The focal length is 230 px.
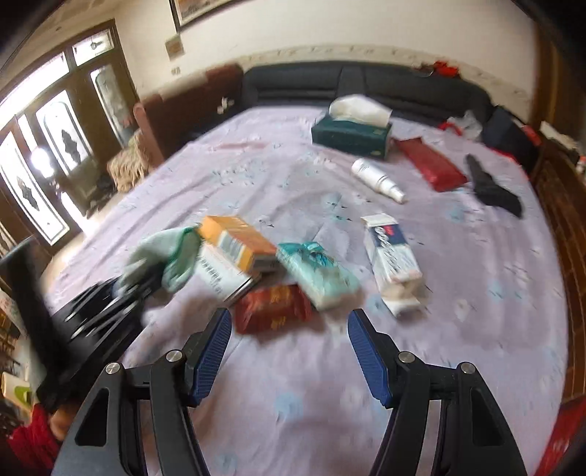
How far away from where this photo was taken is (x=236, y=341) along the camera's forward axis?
0.662 feet

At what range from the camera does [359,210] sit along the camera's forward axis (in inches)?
11.25

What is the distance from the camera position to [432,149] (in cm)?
34.5

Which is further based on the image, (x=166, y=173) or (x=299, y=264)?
(x=166, y=173)

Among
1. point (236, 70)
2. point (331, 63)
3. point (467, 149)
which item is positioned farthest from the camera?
point (236, 70)

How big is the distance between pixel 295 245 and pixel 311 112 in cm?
50.9

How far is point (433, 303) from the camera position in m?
0.192

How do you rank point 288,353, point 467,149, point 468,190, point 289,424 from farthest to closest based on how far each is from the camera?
1. point 467,149
2. point 468,190
3. point 288,353
4. point 289,424

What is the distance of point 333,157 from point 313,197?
114 millimetres

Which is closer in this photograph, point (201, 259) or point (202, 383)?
point (202, 383)

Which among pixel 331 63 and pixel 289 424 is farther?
pixel 331 63

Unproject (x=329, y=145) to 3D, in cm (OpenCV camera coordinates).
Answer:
(7.5, -20.1, 38.3)

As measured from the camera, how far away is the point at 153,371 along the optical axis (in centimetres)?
6.3

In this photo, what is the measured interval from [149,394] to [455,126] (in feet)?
4.503

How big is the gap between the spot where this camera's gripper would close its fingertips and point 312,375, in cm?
8.5

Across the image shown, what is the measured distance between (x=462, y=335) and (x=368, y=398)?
11.3 centimetres

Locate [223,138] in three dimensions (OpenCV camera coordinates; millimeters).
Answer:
(-171, -299, 517)

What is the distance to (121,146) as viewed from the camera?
2.355 meters

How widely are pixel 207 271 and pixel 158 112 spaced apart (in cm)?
151.0

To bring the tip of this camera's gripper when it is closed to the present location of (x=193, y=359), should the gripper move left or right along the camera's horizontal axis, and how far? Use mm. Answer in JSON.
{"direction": "left", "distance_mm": 37}

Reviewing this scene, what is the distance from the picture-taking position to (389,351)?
0.257ft

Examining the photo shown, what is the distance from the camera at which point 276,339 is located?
0.199 metres

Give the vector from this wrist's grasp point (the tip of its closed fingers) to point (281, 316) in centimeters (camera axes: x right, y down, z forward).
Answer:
(-0.7, 1.8, 5.6)

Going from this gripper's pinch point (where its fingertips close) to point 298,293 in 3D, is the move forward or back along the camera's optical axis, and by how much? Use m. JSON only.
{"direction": "forward", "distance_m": 0.069}

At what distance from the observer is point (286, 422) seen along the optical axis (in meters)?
0.149

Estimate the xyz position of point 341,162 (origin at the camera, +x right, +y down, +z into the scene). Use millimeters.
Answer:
(89, -154, 356)
